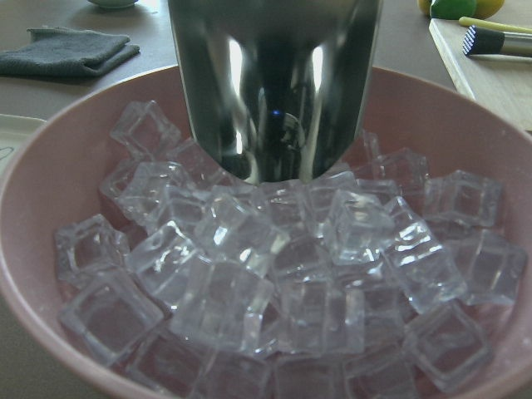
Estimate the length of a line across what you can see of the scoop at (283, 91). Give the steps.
Physical span ≈ 7.0 cm
Endpoints: (184, 91), (365, 91)
Apparent span = 365 - 184 = 181 px
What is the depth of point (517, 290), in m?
0.13
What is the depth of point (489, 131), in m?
0.17
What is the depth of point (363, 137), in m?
0.22
